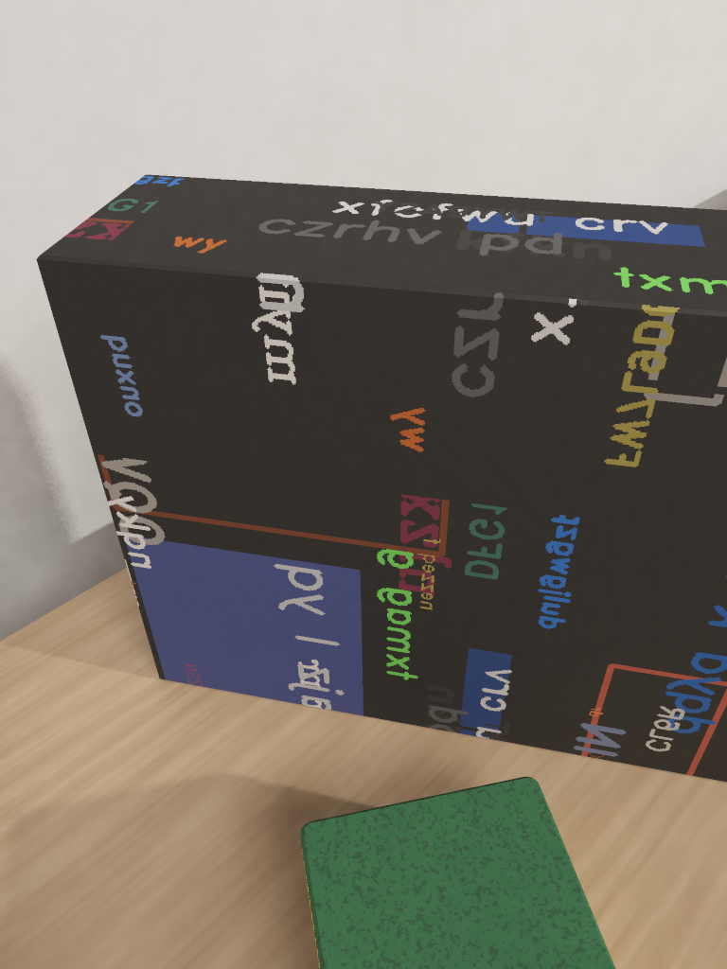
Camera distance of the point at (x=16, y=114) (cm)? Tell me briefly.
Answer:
About 27.6 cm from the camera.
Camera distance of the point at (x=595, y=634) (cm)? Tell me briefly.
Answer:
About 22.2 cm from the camera.
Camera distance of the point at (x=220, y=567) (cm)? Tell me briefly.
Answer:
About 23.9 cm from the camera.
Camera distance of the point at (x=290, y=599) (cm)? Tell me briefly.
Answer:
About 24.1 cm from the camera.
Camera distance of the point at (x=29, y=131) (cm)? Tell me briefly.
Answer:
About 28.1 cm from the camera.
